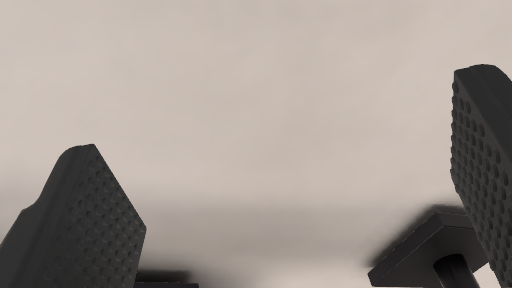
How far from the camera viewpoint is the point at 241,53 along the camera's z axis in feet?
0.959

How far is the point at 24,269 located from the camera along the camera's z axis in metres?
0.096

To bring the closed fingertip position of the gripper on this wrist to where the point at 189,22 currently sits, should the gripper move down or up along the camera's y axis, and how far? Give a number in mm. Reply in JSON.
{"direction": "up", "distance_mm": 76}

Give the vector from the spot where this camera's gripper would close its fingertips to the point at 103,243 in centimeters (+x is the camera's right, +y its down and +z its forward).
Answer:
(-4.7, 2.2, -0.9)

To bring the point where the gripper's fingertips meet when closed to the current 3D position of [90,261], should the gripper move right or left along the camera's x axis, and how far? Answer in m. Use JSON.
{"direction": "left", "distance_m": 0.047}

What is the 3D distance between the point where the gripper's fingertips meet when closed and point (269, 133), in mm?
222

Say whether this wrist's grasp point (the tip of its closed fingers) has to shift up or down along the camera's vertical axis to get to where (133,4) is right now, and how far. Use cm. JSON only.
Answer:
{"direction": "up", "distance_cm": 8.2}

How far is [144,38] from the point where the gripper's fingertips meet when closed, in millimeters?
171

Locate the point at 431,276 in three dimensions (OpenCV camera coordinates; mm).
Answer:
(210, 159, 551)

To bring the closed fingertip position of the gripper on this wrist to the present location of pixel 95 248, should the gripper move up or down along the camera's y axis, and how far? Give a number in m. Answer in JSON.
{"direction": "down", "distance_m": 0.022}

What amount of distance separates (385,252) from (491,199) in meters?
0.469

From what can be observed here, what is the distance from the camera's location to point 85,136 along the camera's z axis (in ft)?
1.050

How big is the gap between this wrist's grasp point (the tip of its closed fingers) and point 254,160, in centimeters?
24.2

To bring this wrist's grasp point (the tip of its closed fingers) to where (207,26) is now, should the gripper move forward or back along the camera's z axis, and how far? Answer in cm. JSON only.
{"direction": "forward", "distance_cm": 14.2}

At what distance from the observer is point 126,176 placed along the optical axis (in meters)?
0.359

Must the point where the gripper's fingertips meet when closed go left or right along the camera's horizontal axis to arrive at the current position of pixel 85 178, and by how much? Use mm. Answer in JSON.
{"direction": "left", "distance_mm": 50}

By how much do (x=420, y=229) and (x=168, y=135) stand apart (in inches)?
11.71

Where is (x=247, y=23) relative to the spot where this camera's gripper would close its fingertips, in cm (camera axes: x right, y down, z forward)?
(-1.1, -7.7, 14.6)

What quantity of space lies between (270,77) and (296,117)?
47 mm

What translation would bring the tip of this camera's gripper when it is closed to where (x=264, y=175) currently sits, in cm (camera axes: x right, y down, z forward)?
(0.1, 2.2, 25.9)
